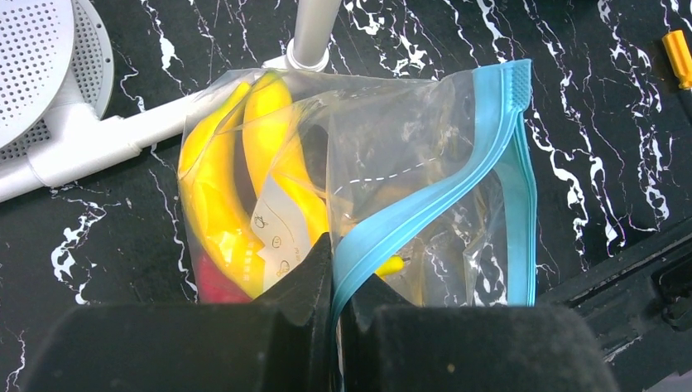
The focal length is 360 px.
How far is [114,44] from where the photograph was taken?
299 millimetres

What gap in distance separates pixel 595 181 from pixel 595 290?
0.390 feet

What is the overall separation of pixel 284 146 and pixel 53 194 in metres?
0.21

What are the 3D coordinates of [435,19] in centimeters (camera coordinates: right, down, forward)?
(9.2, -18.1, 36.8)

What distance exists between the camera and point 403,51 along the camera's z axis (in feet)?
1.17

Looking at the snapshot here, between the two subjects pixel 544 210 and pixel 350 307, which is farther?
pixel 544 210

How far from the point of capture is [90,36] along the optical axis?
0.29 meters

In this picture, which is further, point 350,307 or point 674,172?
point 674,172

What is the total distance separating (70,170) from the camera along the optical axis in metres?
0.26

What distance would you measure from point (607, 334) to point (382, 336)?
0.47 meters

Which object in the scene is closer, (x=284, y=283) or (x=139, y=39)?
(x=284, y=283)

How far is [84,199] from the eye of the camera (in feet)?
0.94

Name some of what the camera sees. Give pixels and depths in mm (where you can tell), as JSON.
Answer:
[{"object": "yellow-handled screwdriver", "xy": [680, 58], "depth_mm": 421}, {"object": "clear bag", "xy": [410, 152]}, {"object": "white pipe", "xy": [309, 31], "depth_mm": 236}]

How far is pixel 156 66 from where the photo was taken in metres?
0.30

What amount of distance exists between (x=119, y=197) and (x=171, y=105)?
3.49 inches

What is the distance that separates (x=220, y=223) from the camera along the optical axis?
0.21m

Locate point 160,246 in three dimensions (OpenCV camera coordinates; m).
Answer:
(-0.155, 0.042, 0.295)

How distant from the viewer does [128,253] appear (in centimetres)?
29.0
